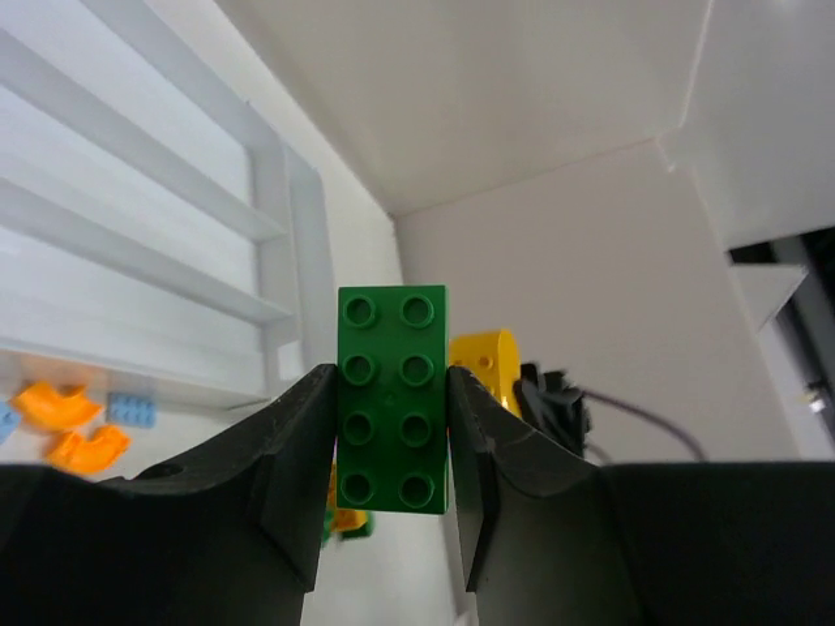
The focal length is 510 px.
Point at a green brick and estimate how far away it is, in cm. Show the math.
Location: (393, 326)
Edges: (392, 287), (392, 510)
Span in the image = 510 - 287 = 223 px
True span ~ 6.2 cm
Distance from the camera = focal length * true span / span in the image = 510 * 6.2 / 223 = 14.2 cm
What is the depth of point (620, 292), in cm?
85.4
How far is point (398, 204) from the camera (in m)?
0.980
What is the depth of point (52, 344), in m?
0.257
